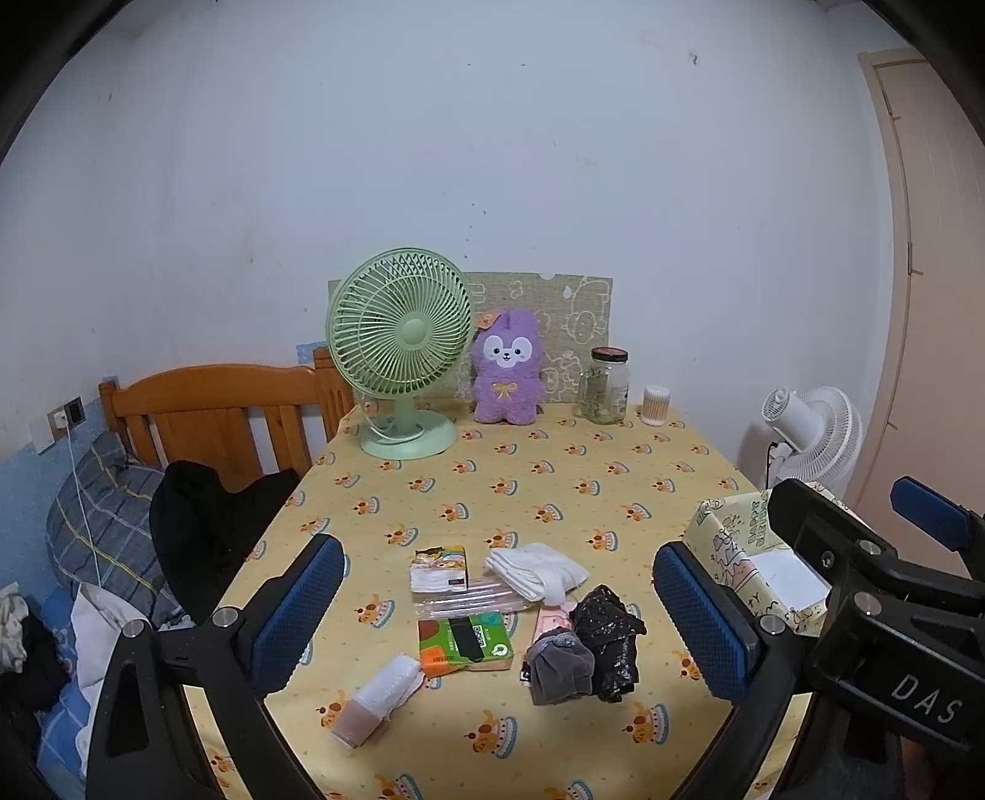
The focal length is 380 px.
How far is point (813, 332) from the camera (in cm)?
76.0
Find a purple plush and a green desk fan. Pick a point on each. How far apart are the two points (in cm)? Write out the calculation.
Purple plush: pixel (508, 354), depth ≈ 69.6 cm
Green desk fan: pixel (398, 326), depth ≈ 46.9 cm
Gap in the image plane ≈ 14.9 cm
Depth gap = 69.6 − 46.9 = 22.7 cm
Straight-line distance = √(gap in the image plane² + depth gap²) = √(14.9² + 22.7²) = 27.2 cm
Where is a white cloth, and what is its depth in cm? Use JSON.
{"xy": [542, 573], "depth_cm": 30.5}
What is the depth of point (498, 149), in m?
0.606
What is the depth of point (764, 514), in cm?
32.6
